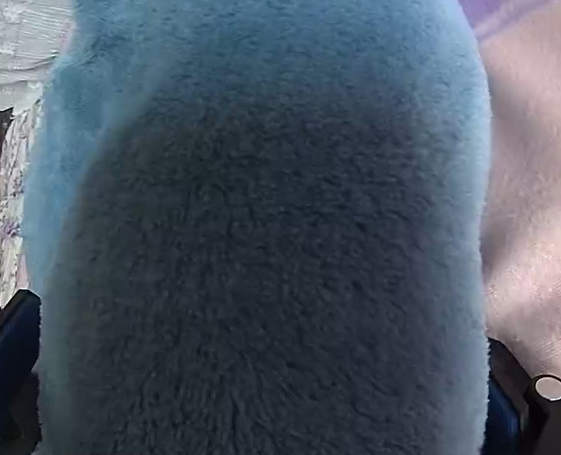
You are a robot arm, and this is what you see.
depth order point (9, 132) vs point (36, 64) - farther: point (9, 132)
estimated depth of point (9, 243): 0.748 meters
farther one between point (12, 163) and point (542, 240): point (12, 163)
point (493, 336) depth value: 0.101 meters
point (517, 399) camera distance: 0.076 meters
